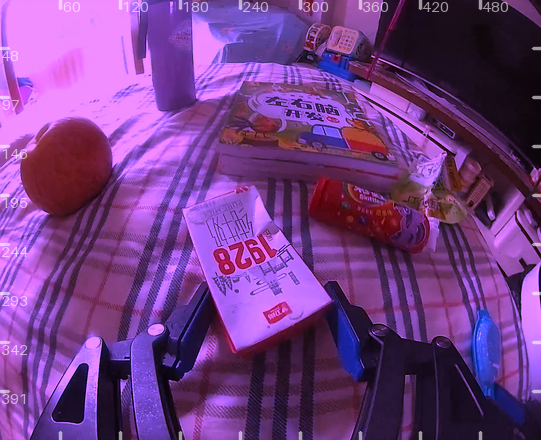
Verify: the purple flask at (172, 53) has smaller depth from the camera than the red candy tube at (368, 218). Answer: no
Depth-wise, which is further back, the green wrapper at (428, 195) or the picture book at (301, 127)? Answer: the picture book
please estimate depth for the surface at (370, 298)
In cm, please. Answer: 12.5 cm
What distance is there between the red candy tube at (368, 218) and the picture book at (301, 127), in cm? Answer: 10.6 cm
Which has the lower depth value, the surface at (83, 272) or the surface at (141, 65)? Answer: the surface at (83, 272)
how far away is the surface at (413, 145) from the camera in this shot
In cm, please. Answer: 26.4 cm
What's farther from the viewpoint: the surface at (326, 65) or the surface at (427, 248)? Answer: the surface at (326, 65)
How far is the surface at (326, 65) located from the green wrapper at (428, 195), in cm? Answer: 140.4 cm
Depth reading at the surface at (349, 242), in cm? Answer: 15.2 cm
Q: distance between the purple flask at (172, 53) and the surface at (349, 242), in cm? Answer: 29.8 cm
